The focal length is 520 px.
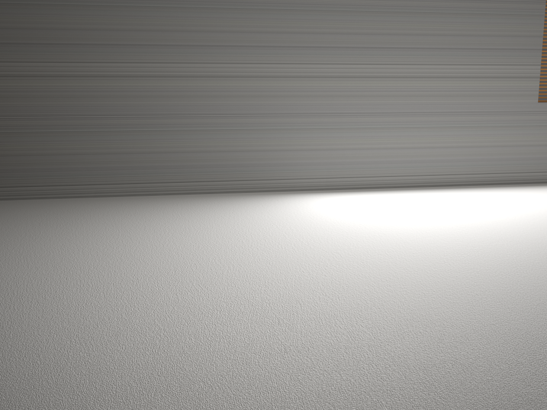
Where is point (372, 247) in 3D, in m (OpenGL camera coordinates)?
(0.49, -0.21, -2.64)

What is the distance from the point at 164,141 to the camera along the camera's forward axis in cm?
377

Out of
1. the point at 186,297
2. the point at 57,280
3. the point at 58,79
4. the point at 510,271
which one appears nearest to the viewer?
the point at 186,297

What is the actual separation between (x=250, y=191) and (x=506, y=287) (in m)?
2.18

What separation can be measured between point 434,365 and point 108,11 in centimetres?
311

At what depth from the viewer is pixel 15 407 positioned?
1333 millimetres

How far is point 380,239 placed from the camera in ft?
9.10

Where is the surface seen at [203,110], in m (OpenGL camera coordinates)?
(-0.51, 0.69, -3.77)

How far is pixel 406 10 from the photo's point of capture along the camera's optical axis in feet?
12.7

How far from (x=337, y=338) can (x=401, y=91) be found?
2.75 m

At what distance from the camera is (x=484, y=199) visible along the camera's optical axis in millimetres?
3773

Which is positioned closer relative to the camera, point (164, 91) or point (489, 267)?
point (489, 267)

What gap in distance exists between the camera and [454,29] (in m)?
3.97

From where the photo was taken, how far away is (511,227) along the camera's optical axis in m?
3.03

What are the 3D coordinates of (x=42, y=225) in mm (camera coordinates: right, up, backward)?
(-1342, -117, -3030)

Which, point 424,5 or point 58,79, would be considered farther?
point 424,5

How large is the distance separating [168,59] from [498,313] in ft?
8.97

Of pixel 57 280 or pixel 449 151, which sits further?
pixel 449 151

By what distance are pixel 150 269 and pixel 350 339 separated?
1.01 meters

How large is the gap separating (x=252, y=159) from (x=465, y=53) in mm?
1850

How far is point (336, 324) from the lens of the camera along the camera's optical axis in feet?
5.91

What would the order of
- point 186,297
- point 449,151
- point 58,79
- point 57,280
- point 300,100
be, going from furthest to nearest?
point 449,151 > point 300,100 > point 58,79 > point 57,280 > point 186,297

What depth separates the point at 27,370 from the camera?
150cm
